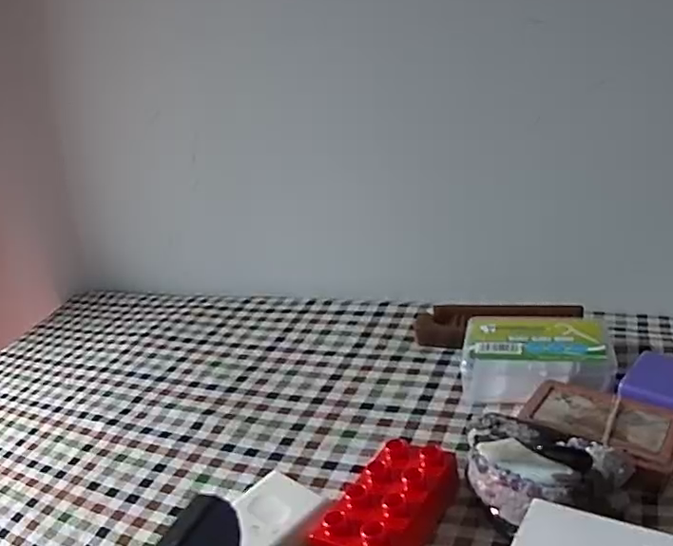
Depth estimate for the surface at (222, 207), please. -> Around 41.2 cm
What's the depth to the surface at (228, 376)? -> Around 32.7 cm
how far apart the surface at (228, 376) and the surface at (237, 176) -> Around 14.3 cm
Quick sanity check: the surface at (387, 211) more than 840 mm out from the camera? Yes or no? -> No
